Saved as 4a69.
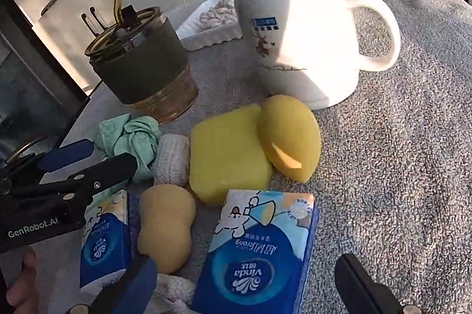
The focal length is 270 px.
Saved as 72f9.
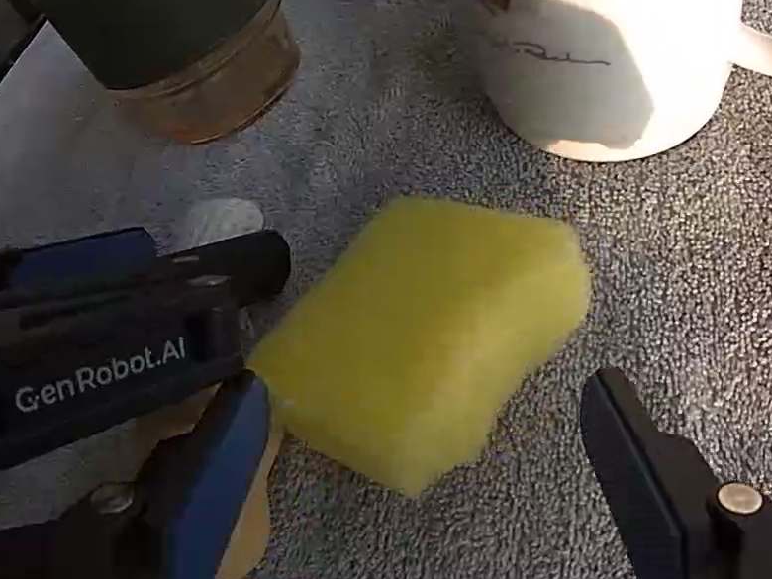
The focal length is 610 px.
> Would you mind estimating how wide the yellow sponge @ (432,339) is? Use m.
Just about 0.070 m.
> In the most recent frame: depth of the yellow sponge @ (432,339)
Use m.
I'd estimate 0.124 m.
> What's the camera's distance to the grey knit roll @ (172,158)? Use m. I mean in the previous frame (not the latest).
Roughly 0.201 m.
